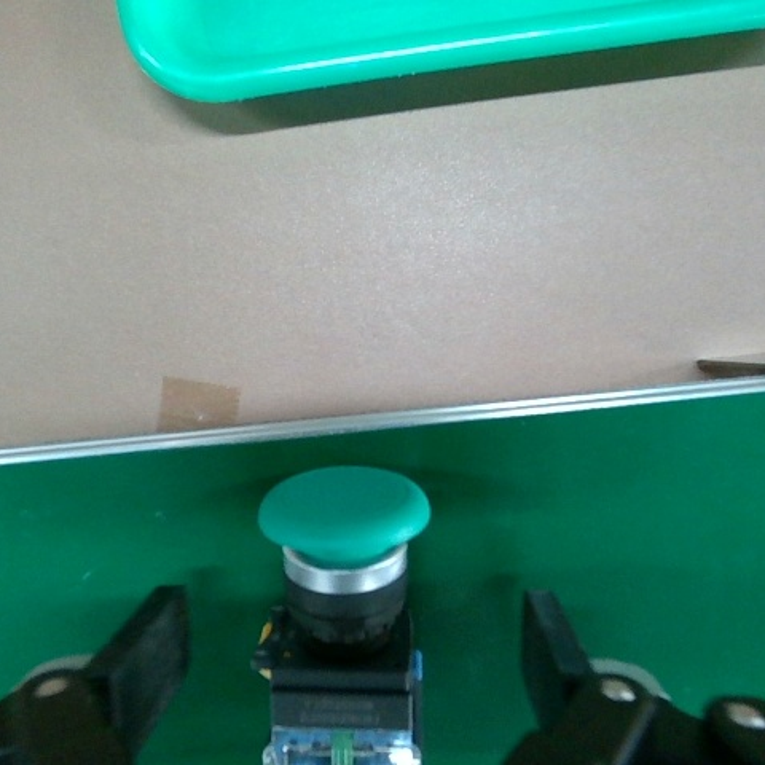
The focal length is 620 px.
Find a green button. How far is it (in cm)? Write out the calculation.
Position in the image: (341, 517)
Opposite edges: (258, 517), (429, 517)
Apparent size = 429 - 258 = 171 px
True size ≈ 3.8 cm
Distance from the camera = focal length × true size / apparent size = 620 × 3.8 / 171 = 13.8 cm
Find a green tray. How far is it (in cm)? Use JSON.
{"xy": [207, 48], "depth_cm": 21.4}
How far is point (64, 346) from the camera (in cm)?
23.0
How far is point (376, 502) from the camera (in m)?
0.141
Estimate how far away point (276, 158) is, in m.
0.223
